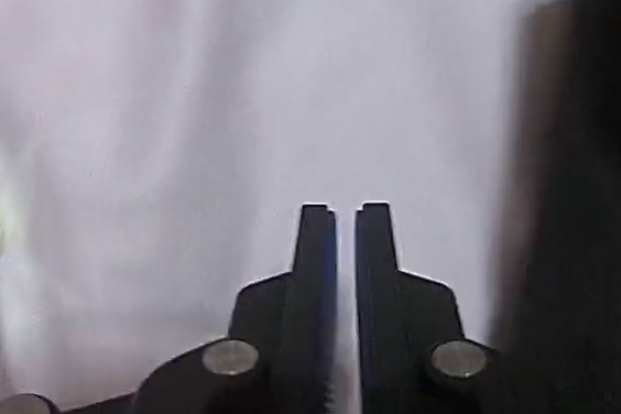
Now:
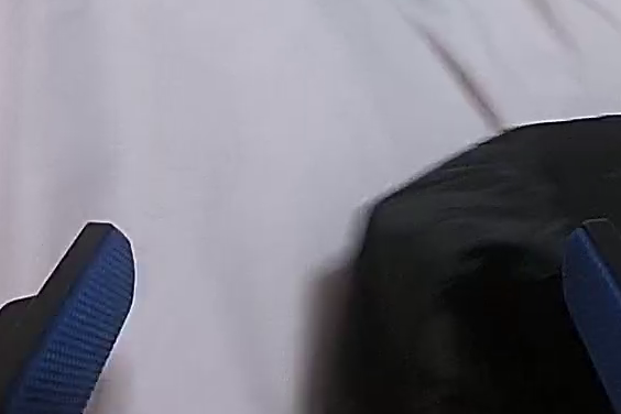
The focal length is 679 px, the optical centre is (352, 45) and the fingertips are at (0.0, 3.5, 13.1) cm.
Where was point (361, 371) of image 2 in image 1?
[604, 61]
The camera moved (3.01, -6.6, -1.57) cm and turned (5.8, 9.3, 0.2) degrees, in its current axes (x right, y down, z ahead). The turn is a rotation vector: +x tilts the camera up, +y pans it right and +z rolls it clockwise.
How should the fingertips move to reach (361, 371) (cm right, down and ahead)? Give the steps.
Match in image 1: (604, 61)
Lens distortion: too large to triangulate
Depth ≈ 17.5 cm
Right of the camera ≈ 0.2 cm
Down from the camera ≈ 9.1 cm
From the fingertips = (right, down, depth) − fingertips = (0.2, 9.1, 17.5) − (0.0, 3.5, 13.1) = (0.2, 5.6, 4.4) cm
Would the fingertips close on that exact spot? no
